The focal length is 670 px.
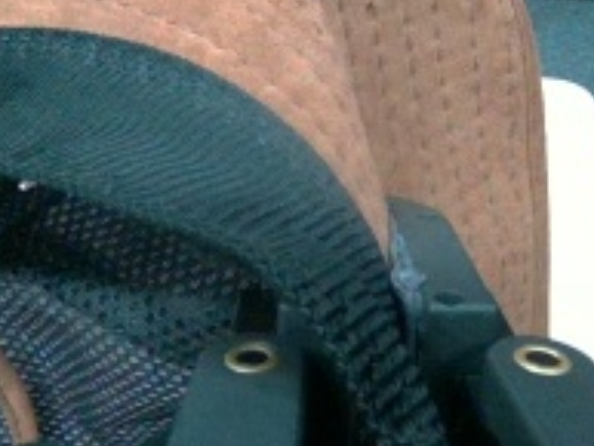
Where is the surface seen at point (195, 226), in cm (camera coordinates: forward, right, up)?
(7.6, -1.2, 0.0)

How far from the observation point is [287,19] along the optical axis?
0.111 meters

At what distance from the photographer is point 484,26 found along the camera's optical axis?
0.485 feet

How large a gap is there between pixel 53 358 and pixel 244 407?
8.1cm

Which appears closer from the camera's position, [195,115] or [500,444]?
[500,444]

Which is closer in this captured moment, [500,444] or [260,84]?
[500,444]

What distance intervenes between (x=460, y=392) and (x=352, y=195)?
0.102 feet

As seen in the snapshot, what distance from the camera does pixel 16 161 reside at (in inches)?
3.27

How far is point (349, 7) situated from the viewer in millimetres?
136

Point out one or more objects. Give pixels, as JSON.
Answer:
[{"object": "black band", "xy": [318, 272]}]

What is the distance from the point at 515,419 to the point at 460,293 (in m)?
0.021

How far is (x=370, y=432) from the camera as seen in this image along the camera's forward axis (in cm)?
7.2

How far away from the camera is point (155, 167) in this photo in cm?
8.1

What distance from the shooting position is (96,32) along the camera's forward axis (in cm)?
10.0

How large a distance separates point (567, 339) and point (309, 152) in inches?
10.87

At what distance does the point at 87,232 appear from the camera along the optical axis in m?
0.134

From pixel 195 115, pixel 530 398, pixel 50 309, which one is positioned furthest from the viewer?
pixel 50 309

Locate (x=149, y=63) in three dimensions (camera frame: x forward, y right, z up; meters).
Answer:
(0.094, -0.021, 0.023)
